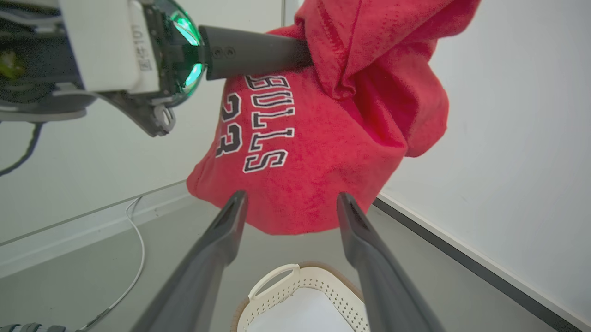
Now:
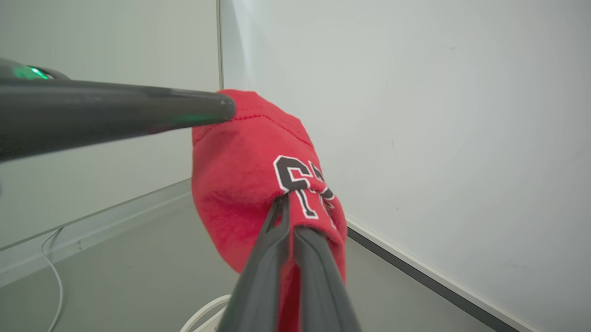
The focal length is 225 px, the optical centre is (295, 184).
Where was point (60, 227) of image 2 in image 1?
[140, 195]
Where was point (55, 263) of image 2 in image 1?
[138, 226]
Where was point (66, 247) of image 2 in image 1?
[145, 213]
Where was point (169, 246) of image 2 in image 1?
hidden
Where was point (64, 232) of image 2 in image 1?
[144, 200]
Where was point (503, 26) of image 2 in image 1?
out of view
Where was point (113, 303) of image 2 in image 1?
hidden
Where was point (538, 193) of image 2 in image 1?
out of view
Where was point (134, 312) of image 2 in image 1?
hidden
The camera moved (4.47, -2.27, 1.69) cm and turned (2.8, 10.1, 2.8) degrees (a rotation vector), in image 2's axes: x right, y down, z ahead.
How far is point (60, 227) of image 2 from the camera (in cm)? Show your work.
In image 1: (140, 195)
Lens distortion: too large to triangulate
Depth ~ 55.4 cm
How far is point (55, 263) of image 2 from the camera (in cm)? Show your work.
In image 1: (138, 226)
Lens distortion: too large to triangulate
Depth ~ 52.6 cm
